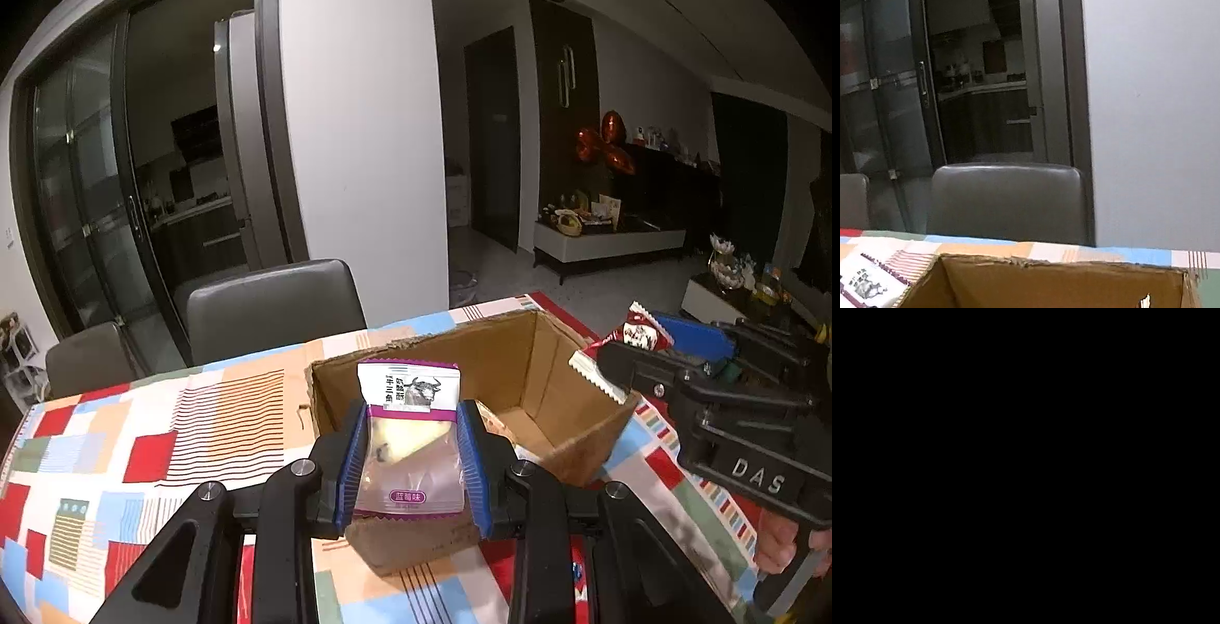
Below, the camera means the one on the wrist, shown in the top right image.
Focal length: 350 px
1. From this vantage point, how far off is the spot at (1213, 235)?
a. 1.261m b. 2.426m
a
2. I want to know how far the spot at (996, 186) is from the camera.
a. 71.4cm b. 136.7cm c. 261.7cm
a
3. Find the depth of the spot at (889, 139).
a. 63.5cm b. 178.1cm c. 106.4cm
b
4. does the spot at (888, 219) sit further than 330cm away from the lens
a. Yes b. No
b
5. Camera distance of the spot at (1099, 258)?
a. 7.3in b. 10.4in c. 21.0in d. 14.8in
c
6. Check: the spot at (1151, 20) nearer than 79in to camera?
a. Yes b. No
a
